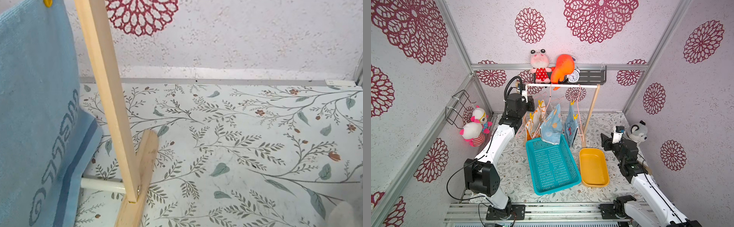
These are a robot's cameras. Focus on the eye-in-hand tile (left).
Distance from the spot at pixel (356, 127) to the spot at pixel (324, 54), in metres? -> 0.171 metres
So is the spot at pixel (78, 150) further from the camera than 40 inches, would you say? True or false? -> false
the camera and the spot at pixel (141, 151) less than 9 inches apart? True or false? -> false
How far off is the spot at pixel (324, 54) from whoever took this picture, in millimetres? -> 562 millimetres
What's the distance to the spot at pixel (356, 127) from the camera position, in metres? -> 0.460 metres
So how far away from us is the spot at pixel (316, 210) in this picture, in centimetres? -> 36.0 centimetres
